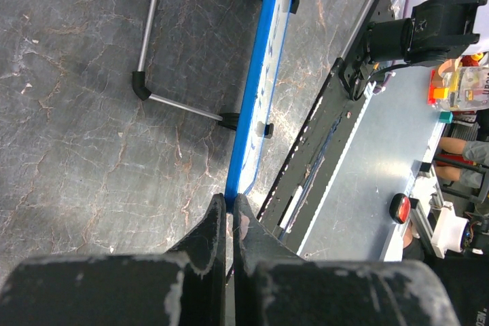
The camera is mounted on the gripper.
how far till the fingertips are even with the whiteboard at (250,129)
Close to 21 mm.

lateral delta fingertips to the whiteboard at (250,129)
Best guess: 10 mm to the right.

